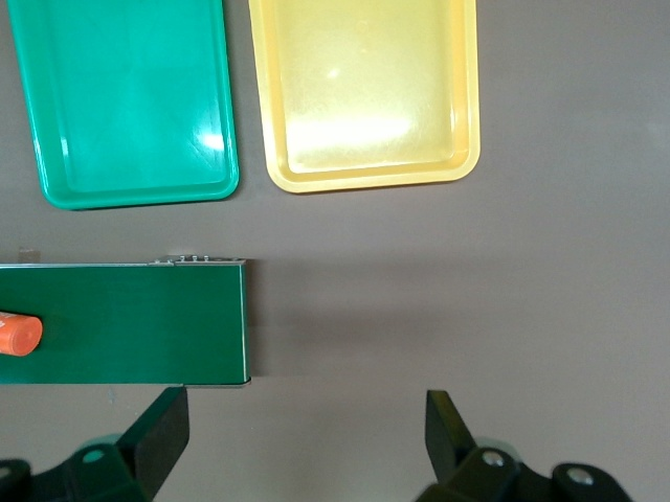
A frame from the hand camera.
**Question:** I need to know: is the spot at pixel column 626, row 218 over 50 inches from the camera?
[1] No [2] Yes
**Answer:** 1

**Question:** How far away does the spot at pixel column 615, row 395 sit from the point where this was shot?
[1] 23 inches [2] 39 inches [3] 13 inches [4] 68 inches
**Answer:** 1

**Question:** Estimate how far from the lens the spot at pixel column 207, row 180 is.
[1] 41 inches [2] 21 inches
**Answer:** 2

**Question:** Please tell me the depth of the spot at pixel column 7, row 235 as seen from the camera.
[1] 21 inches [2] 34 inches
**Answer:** 1

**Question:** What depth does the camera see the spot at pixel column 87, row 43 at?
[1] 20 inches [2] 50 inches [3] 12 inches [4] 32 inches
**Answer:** 1

